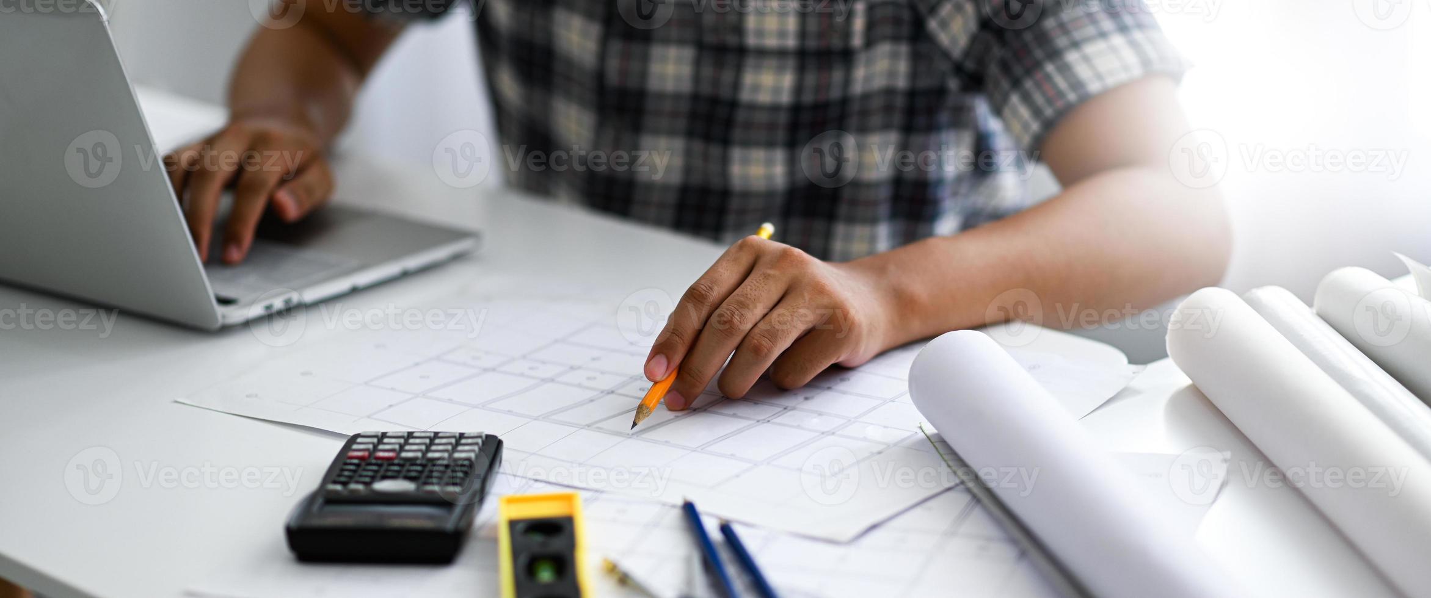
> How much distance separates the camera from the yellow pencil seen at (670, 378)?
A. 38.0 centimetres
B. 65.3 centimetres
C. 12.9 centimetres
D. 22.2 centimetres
B
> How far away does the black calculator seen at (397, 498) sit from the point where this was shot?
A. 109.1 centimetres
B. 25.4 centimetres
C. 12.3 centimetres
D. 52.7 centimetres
D
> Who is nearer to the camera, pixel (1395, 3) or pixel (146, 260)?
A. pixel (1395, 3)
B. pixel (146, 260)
B
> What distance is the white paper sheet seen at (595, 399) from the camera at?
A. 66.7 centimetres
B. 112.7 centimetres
A
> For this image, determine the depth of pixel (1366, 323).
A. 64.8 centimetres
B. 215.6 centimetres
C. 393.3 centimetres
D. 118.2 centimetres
A
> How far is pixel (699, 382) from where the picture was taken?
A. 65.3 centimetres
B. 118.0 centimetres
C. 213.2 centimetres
A
